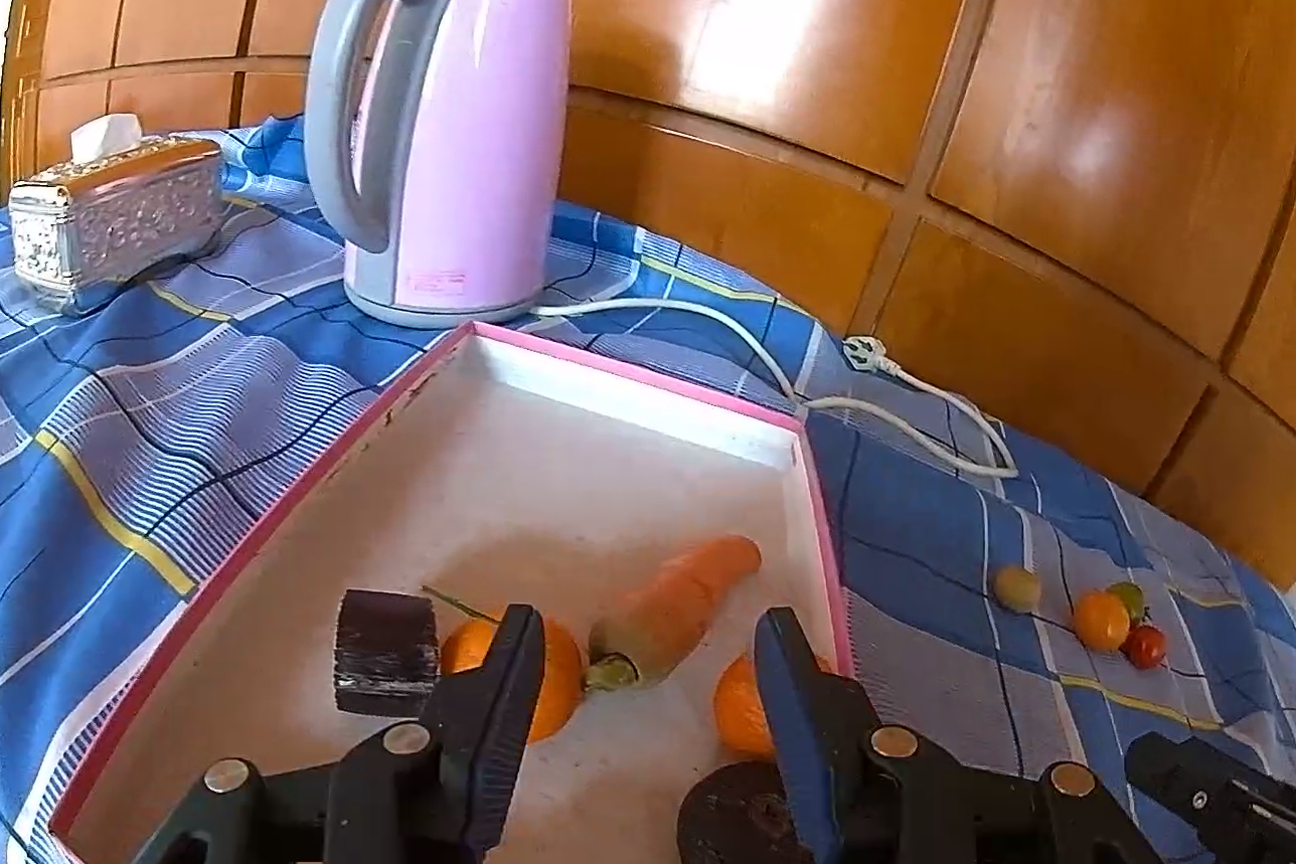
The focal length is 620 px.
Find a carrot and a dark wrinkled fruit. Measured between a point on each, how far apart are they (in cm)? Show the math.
Carrot: at (654, 627), depth ≈ 17.9 cm
Dark wrinkled fruit: at (744, 858), depth ≈ 12.7 cm
Offset across the image ≈ 5.3 cm
Depth offset = 17.9 − 12.7 = 5.2 cm
Straight-line distance = √(offset across the image² + depth offset²) = √(5.3² + 5.2²) = 7.4 cm
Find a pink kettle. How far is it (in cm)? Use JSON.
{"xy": [431, 173], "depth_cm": 31.0}
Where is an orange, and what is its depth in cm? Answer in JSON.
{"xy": [464, 649], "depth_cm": 15.1}
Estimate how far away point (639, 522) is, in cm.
26.2
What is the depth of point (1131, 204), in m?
0.389
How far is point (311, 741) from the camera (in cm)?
13.8
